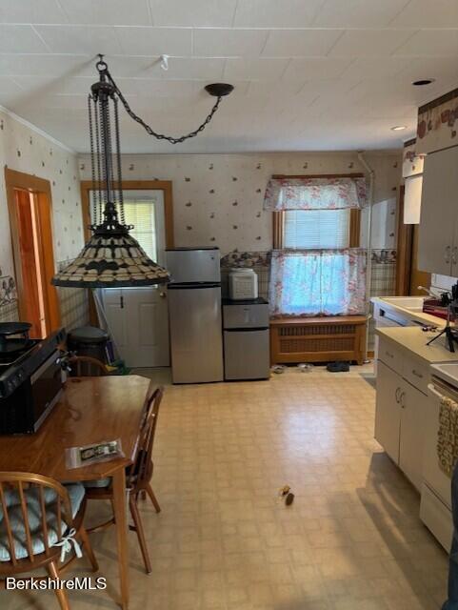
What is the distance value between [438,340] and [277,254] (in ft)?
8.26

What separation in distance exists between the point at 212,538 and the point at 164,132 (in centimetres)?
299

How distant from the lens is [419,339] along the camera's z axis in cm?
260

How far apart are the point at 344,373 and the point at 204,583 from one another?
302 cm

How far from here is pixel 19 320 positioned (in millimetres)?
2947

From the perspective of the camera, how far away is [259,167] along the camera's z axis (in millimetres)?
4742

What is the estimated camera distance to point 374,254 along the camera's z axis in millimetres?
4938

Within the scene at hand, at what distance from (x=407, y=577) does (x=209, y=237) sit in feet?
12.1

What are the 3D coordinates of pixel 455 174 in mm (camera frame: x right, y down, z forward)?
(1378, -790, 2590)

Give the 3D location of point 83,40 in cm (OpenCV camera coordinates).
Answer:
(-63, -115, 185)

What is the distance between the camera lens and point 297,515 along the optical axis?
7.77 feet

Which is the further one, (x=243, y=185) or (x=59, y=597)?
(x=243, y=185)

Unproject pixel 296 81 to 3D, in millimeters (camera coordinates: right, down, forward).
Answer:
(380, -1253, 2391)

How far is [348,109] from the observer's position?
9.79ft

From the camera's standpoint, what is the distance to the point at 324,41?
6.21 feet

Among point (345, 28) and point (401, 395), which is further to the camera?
point (401, 395)

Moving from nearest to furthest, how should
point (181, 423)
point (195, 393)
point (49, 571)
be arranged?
1. point (49, 571)
2. point (181, 423)
3. point (195, 393)

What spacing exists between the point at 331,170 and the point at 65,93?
310 cm

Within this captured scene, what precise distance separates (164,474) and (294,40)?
2.55 meters

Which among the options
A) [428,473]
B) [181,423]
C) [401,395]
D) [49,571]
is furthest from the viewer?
[181,423]

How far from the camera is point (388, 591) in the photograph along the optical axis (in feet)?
6.10

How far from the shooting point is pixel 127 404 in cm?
220

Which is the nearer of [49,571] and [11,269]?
[49,571]
